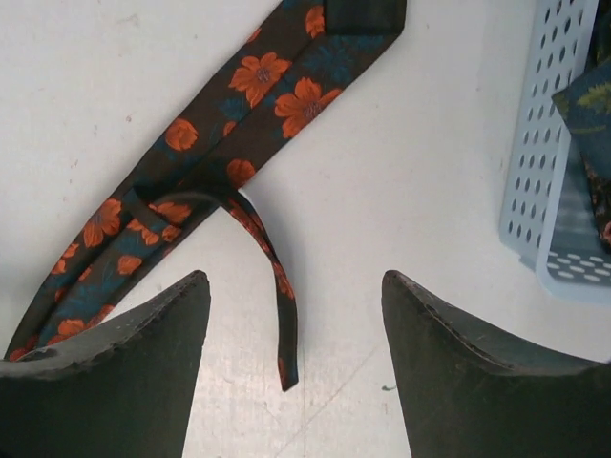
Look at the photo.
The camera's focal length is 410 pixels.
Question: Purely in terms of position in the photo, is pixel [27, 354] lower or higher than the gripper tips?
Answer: In the photo, pixel [27, 354] appears lower than the gripper tips.

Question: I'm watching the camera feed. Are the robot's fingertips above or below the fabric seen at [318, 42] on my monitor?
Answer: In the image, the robot's fingertips are below the fabric seen at [318, 42].

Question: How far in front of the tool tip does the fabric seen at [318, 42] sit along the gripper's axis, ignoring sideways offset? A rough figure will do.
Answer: Looks like 8 in.

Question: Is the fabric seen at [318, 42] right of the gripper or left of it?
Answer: That's right.

